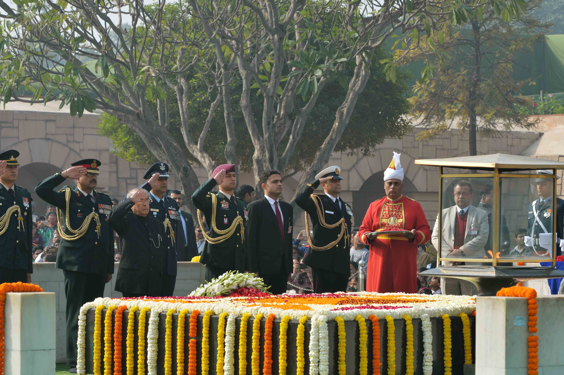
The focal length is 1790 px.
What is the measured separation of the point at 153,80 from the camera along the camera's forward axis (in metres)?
29.5

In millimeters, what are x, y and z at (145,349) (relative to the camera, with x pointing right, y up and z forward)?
(-1015, -1206, 13292)

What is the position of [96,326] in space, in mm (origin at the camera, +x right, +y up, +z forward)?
(-1436, -1084, 13848)

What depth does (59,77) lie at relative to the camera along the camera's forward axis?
28603mm

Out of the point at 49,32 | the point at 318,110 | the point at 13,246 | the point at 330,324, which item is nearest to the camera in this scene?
the point at 330,324

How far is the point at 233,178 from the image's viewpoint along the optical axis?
18.0 meters

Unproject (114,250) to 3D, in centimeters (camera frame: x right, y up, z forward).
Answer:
(-206, -78, 2198)

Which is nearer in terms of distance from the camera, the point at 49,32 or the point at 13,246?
the point at 13,246

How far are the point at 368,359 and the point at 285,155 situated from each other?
17814 millimetres

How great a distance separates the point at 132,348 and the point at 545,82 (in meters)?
67.7

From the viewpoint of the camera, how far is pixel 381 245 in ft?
58.1

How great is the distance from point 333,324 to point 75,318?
4.91m

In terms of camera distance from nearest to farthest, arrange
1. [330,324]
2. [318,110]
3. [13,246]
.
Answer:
[330,324], [13,246], [318,110]

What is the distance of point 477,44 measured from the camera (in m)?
55.4

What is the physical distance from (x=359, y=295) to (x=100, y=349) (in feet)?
9.34

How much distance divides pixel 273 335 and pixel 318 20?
18935mm

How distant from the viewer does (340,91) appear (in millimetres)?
44041

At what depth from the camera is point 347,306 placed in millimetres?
12457

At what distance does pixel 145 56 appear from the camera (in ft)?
119

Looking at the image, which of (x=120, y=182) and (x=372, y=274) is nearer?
(x=372, y=274)

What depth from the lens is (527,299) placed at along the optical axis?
10.5 metres

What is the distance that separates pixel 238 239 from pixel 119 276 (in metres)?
2.13

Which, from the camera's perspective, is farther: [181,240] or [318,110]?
[318,110]
